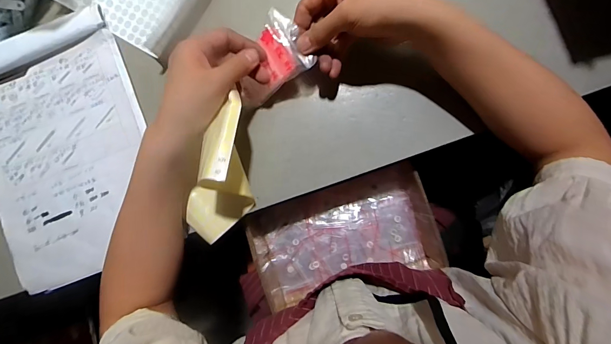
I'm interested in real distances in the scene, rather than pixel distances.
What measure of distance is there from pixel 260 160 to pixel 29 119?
0.980ft

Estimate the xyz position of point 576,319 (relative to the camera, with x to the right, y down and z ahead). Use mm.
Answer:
(171, 93, 209)

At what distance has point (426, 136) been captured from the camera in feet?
1.311

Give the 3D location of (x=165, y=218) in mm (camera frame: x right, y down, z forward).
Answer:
(-154, 51, 362)

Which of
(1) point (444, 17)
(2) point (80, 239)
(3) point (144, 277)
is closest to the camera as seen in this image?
(1) point (444, 17)

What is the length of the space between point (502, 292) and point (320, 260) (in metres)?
0.274

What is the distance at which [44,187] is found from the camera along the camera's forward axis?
421 mm

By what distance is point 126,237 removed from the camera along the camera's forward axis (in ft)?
1.173

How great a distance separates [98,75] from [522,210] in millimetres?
504

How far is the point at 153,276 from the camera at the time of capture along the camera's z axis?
374 mm

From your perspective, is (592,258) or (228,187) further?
(228,187)

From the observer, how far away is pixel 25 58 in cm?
41.0

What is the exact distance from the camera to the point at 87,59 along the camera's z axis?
417 millimetres

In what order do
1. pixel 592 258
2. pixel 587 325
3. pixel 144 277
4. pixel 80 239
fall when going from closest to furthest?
pixel 587 325 < pixel 592 258 < pixel 144 277 < pixel 80 239

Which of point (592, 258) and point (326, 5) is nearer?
point (592, 258)

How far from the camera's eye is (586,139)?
1.087 feet

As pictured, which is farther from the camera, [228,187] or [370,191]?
[370,191]

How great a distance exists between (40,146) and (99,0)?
202mm

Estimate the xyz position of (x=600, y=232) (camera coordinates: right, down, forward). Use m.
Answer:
(0.224, 0.046, 0.251)

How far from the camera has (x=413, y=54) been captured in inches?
15.19

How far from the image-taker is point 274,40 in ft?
1.185

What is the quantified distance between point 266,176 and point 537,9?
1.271ft

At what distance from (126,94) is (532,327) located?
0.479 m
